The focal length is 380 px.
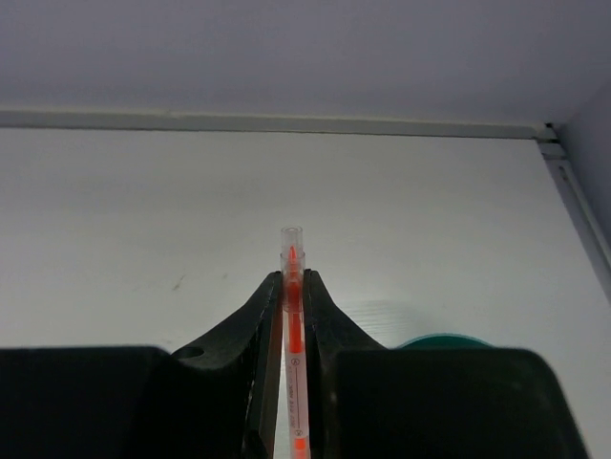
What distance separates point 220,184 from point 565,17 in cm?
41.2

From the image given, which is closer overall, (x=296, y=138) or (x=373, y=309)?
(x=373, y=309)

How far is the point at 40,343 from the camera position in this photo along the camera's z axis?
0.315m

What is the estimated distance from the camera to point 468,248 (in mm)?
413

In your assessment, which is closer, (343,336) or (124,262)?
(343,336)

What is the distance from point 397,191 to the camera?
17.26 inches

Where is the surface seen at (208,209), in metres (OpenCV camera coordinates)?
(-0.104, -0.024, 0.396)

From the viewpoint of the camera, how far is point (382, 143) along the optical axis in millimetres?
471

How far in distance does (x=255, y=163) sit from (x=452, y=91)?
0.883 feet

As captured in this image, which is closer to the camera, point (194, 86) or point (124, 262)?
point (124, 262)

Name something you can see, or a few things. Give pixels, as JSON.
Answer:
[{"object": "red pen", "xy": [291, 251]}]

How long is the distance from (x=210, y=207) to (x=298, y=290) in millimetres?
292

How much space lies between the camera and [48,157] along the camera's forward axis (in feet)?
1.320

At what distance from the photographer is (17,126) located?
1.391ft

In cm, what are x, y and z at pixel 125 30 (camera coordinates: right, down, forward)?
(-18.2, -20.3, 37.4)

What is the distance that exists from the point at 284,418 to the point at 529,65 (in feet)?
1.745

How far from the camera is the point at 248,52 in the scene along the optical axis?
407 mm

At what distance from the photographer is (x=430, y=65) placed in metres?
0.441
